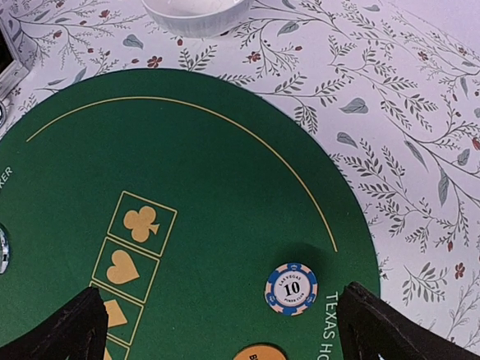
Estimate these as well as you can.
If the jaws kept going straight ahead, would they pass within 50 millimeters of the chip at [291, 292]?
Options: No | Yes
No
Is the bowl at [196, 2] within a radius of 500 millimeters around the gripper fingertips?
Options: Yes | No
Yes
If the gripper moves 100 millimeters in the direction it points, is it still short of the chip at [291, 292], or not?
Options: Yes | No
No
